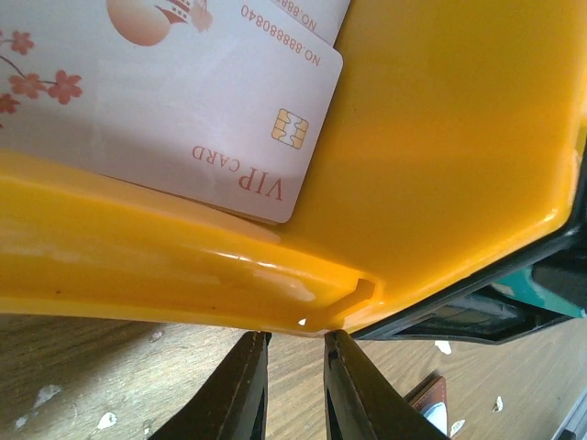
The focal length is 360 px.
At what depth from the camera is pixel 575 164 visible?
6.6 centimetres

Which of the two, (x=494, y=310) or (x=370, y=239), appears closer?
(x=370, y=239)

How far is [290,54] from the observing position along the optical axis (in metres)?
0.10

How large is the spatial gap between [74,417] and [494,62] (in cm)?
13.2

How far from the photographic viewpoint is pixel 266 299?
0.244 ft

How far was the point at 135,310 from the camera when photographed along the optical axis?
0.205 ft

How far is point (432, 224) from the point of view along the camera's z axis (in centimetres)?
8.0

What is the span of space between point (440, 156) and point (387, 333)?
0.05m

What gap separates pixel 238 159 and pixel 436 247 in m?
0.05

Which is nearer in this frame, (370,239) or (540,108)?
(540,108)

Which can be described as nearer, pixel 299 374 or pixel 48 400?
pixel 48 400

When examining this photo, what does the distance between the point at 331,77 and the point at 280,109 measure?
21 millimetres

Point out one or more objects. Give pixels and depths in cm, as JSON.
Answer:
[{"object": "orange tray", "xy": [182, 267], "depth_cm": 6.1}]

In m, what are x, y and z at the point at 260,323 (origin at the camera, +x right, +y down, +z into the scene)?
(-0.007, 0.022, 0.078)

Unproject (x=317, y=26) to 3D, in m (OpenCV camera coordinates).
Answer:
(0.008, -0.061, 0.110)

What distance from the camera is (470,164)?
7.7 centimetres

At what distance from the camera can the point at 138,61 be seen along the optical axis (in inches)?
3.04

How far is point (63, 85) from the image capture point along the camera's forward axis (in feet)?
0.23
